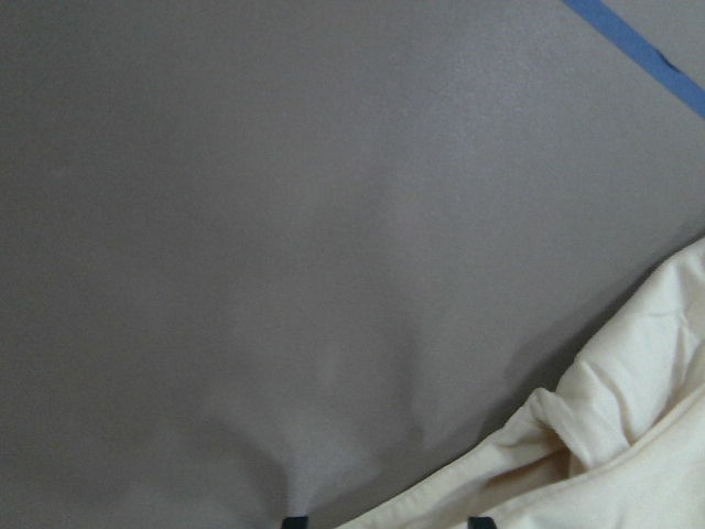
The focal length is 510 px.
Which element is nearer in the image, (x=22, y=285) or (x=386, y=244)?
(x=22, y=285)

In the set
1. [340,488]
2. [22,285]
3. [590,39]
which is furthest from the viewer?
[590,39]

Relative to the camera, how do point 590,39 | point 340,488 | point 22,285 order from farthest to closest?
point 590,39
point 340,488
point 22,285

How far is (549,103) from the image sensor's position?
0.593ft

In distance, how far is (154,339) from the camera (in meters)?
0.146

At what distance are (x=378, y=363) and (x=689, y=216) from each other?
0.459 feet

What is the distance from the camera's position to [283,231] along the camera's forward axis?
156 millimetres

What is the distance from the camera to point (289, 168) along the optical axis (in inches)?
6.12

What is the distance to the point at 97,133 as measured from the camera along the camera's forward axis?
0.455 feet

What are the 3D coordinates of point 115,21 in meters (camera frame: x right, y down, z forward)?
(-0.065, -0.067, 0.139)

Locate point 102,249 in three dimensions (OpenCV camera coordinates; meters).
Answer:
(-0.069, -0.005, 0.141)

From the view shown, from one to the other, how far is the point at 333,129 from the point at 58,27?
78 millimetres

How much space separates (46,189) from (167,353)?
0.055 m

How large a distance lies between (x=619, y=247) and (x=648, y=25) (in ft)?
0.276

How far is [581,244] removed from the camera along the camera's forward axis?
0.618ft

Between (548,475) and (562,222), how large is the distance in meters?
0.091

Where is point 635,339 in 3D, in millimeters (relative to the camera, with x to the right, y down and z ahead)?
(104, 27, 189)

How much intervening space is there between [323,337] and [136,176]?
2.84 inches

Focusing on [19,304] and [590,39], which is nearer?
[19,304]

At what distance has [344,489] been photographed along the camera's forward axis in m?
0.165

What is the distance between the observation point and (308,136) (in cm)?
15.7

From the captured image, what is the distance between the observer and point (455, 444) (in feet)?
0.579

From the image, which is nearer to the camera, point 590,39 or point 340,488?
point 340,488
